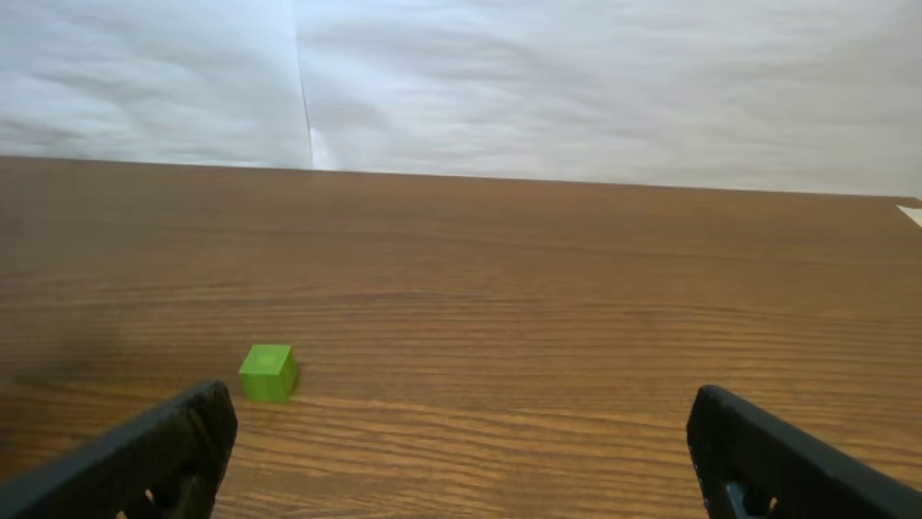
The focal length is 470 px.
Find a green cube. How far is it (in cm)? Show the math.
Position in the image: (270, 371)
Edge pixels: (239, 374), (297, 374)
Apparent size = 297 - 239 = 58 px
Real size ≈ 3.6 cm
Distance from the camera = focal length · real size / apparent size = 470 · 3.6 / 58 = 29.2 cm
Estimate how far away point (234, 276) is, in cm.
43.7
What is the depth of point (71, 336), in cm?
36.3
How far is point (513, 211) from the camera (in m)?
0.560
